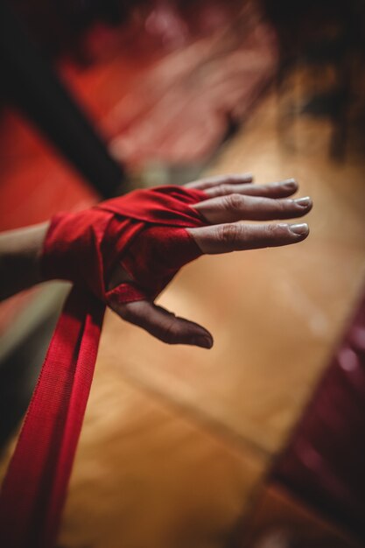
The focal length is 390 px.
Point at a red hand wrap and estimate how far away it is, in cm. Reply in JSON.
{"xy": [125, 242], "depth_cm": 26.4}
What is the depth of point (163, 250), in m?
0.255
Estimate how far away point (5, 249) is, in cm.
31.7
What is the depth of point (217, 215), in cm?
25.9
